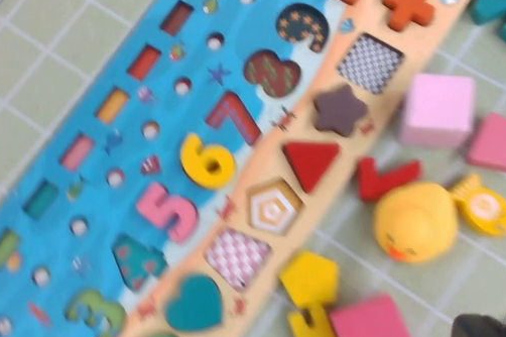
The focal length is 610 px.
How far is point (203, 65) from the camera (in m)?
0.43
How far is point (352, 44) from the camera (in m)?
0.42
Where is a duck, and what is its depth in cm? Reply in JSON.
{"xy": [414, 220], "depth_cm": 35.2}
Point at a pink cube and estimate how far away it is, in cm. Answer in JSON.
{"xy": [372, 334], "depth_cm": 33.7}
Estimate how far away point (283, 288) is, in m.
0.38
